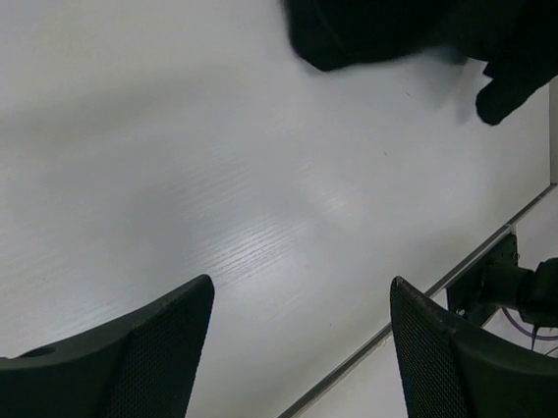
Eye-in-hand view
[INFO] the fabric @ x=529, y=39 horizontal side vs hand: Right
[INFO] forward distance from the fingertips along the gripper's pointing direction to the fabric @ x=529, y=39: 30.7 cm
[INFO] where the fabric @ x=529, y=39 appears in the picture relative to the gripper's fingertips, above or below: Above
